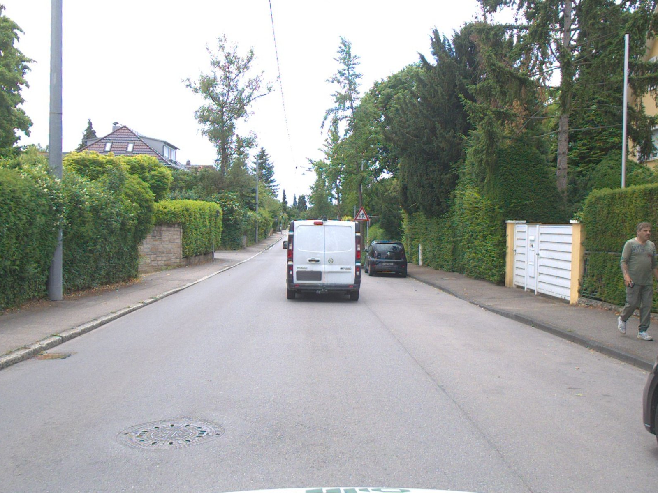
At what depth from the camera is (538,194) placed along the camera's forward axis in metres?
20.8

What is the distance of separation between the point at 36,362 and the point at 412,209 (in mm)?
30445

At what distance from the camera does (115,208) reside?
17519 millimetres

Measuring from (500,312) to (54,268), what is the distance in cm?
979

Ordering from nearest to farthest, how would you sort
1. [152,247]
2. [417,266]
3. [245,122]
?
[152,247]
[417,266]
[245,122]

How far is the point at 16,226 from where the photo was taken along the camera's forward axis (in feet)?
38.9

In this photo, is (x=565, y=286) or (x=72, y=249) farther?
(x=565, y=286)

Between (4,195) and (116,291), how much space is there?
627 cm

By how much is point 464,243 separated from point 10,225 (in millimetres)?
18206

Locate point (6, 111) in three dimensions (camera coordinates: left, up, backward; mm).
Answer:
(8402, 3342, -17196)

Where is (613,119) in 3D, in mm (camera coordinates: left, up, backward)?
(-9722, 4139, -22757)

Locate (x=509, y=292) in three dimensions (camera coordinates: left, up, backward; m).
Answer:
(-5.07, -1.23, -18.68)

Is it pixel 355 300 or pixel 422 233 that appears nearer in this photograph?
pixel 355 300

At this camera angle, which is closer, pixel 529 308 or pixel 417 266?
pixel 529 308

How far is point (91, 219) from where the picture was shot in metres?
16.0

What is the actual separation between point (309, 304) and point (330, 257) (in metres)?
1.25

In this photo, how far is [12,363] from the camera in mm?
8302

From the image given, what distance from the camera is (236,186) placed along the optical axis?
59.2 m

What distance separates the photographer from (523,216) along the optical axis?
68.8ft

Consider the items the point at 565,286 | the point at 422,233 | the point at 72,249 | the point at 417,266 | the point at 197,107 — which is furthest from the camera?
the point at 197,107

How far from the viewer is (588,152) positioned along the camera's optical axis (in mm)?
39597

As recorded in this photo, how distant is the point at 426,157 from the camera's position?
29336 millimetres

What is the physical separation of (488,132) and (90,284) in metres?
12.4
